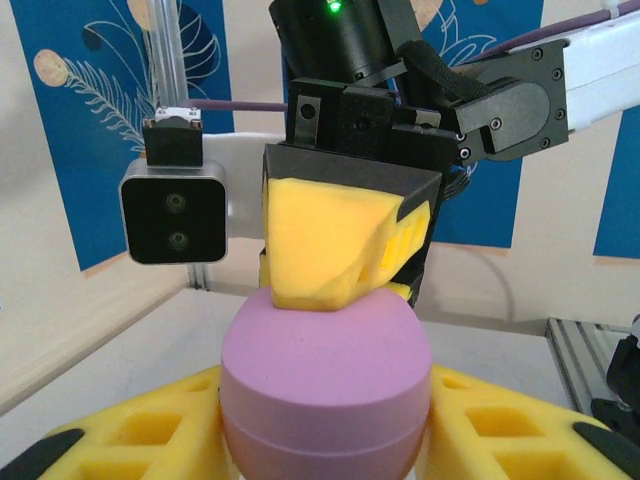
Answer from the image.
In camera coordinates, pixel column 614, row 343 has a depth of 24.2 inches.
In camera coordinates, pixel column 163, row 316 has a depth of 29.5 inches.
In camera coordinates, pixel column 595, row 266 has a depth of 25.5 inches.
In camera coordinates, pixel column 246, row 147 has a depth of 6.8 inches.
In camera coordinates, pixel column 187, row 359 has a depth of 24.4 inches.
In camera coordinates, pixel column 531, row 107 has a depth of 8.1 inches.
